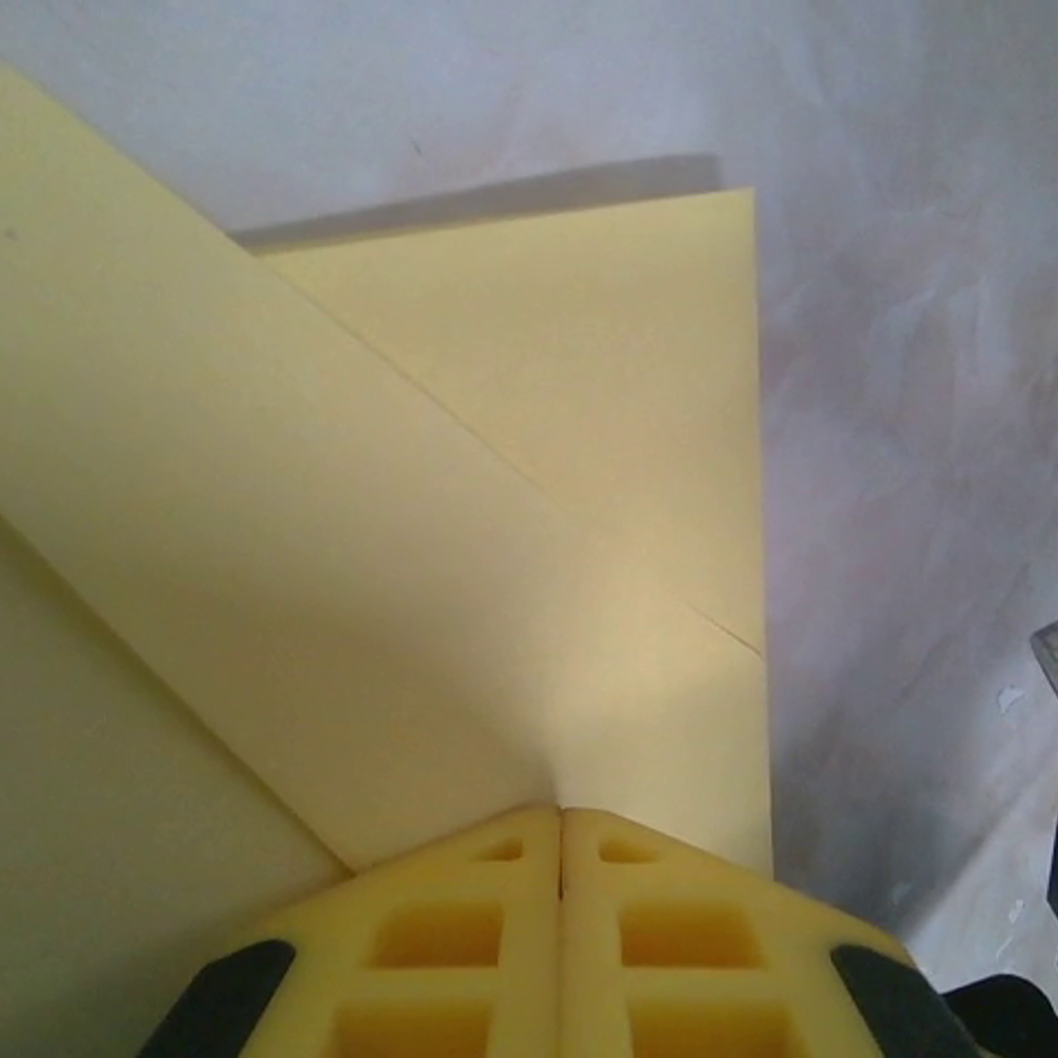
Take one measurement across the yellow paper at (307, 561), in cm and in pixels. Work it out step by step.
Real span: about 3.2 cm
Edges: (191, 708), (433, 404)
Span in pixels = sqrt((433 - 191)^2 + (708 - 404)^2) = 389 px
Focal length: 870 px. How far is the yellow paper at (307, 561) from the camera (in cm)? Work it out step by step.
Distance from the camera = focal length * real span / span in pixels = 870 * 3.2 / 389 = 7.2 cm
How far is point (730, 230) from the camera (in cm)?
10.0
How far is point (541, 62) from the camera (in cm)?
7.8
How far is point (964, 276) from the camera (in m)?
0.14
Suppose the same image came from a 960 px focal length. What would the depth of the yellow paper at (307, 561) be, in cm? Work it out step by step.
Distance from the camera = focal length * real span / span in pixels = 960 * 3.2 / 389 = 7.9 cm
